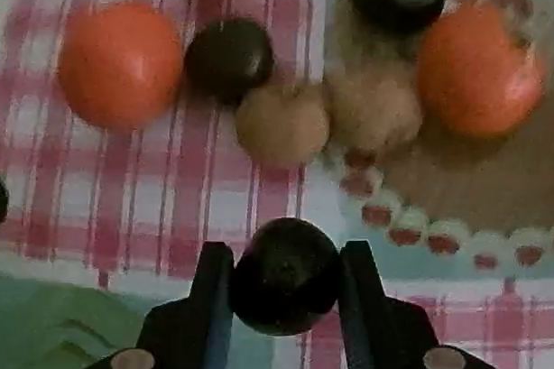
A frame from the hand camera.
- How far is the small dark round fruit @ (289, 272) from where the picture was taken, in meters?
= 0.109
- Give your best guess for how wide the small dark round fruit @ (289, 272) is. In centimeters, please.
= 2.2
